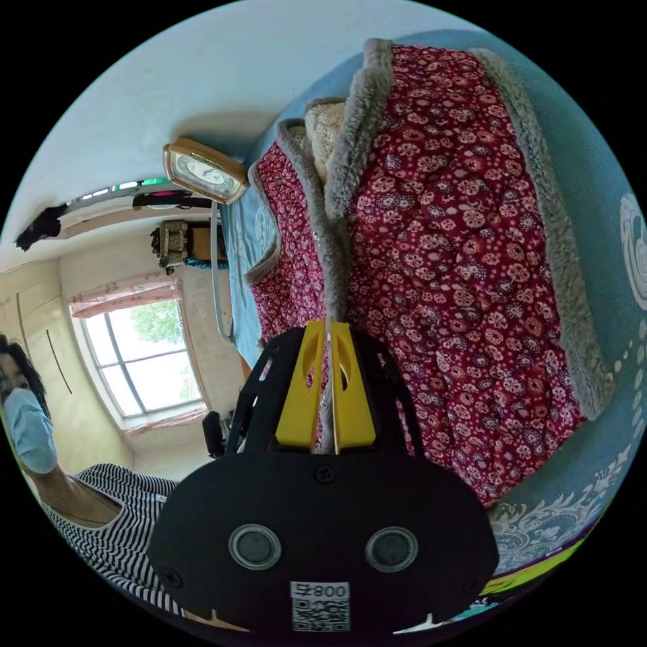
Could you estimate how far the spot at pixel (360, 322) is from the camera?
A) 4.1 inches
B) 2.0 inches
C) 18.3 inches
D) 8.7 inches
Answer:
D
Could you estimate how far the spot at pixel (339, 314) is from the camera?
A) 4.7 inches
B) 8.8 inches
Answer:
B
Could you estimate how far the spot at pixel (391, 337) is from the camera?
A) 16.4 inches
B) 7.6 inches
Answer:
B
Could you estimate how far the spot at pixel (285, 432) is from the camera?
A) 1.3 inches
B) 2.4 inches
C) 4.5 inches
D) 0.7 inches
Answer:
B
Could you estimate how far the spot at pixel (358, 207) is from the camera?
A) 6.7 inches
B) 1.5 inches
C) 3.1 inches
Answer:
A
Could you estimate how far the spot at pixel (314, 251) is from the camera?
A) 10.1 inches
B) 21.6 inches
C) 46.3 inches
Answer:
A
